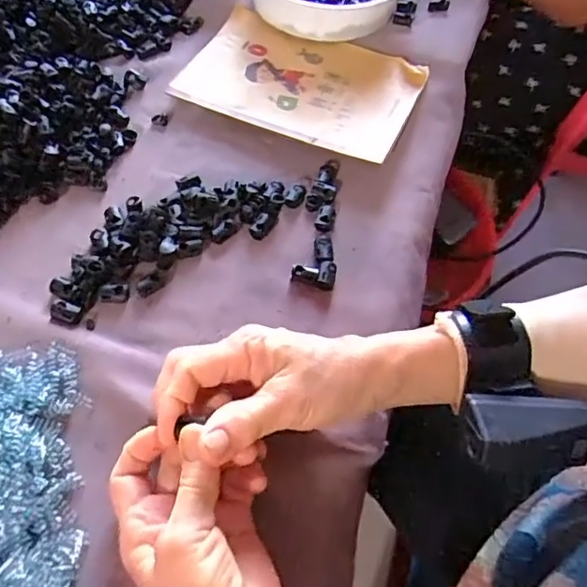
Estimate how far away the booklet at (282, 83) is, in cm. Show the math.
Edge pixels: (199, 51), (407, 120)
Actual span ≈ 20.6 cm
Span in the image = √((407 - 199)² + (120 - 51)²) = 219 px
Focal length ≈ 550 px
Distance = focal length × actual span / span in the image = 550 × 20.6 / 219 = 51.7 cm
